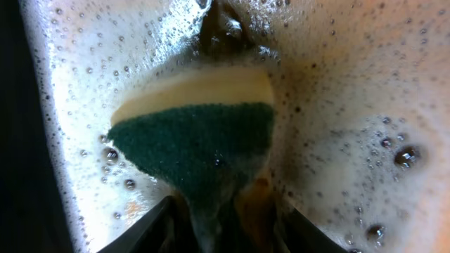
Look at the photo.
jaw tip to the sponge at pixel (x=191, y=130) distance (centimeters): 4.4
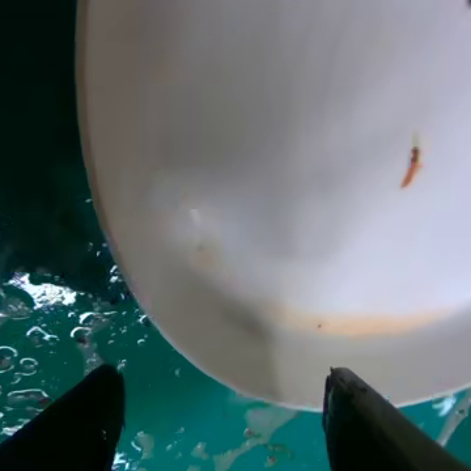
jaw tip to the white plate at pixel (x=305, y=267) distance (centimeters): 4.5
